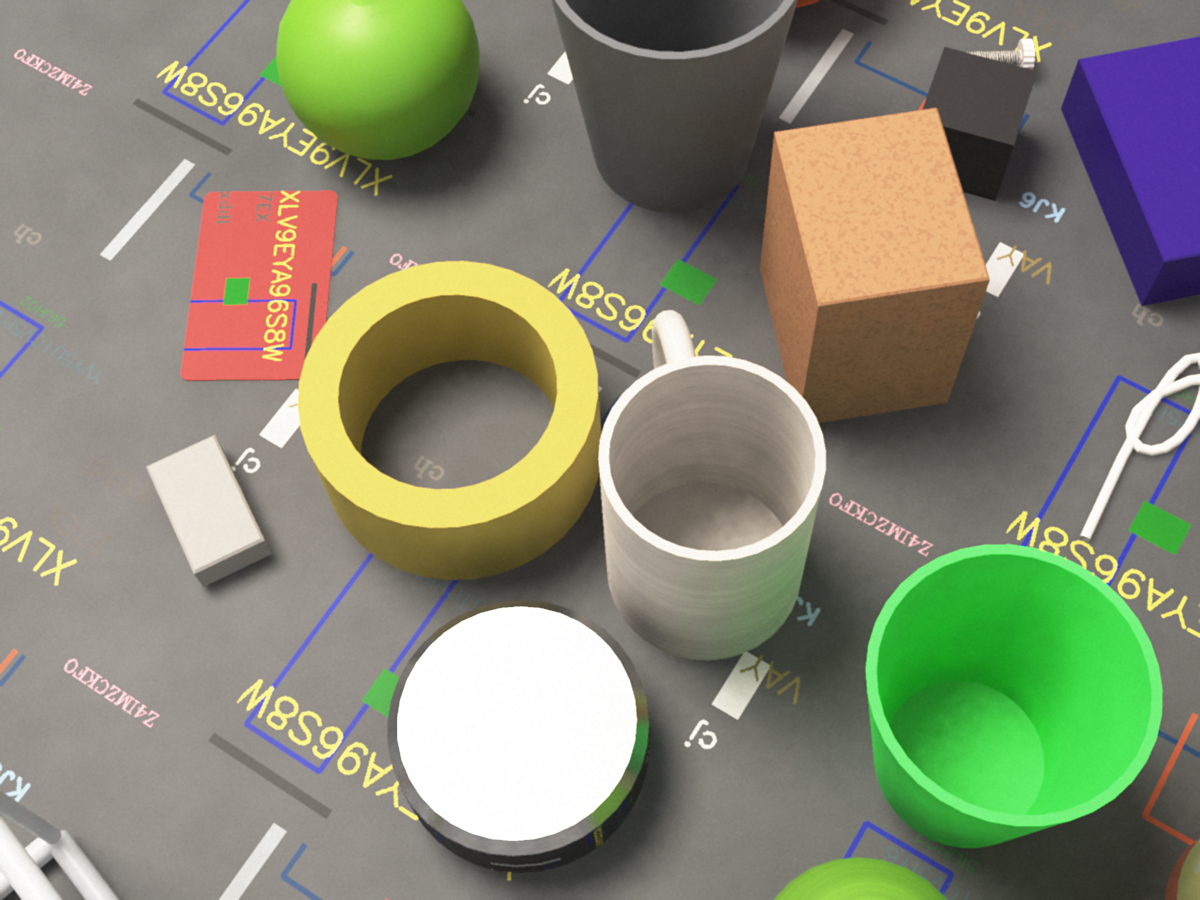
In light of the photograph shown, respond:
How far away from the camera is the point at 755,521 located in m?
0.59

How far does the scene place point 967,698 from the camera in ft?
1.83

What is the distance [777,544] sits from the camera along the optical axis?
1.603 feet

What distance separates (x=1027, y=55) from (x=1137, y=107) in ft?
0.19

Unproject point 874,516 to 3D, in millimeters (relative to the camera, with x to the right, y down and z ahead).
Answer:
(99, 24, 591)

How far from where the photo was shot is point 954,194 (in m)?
0.54

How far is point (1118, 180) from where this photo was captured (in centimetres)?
62.2

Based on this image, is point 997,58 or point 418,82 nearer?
point 418,82

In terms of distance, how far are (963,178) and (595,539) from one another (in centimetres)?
20.7

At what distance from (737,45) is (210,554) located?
0.25 meters

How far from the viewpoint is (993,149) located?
0.62 m

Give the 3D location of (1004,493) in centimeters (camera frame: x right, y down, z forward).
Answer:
(14.7, 1.6, 59.3)

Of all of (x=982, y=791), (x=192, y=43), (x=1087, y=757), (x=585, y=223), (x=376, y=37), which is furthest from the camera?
(x=192, y=43)

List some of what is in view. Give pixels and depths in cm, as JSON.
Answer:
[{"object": "can", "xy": [520, 735], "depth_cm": 52.4}]

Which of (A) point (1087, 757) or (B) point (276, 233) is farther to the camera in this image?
(B) point (276, 233)

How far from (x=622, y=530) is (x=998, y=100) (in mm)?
247

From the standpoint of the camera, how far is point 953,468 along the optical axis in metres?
0.60

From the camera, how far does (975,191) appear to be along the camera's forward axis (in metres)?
0.65
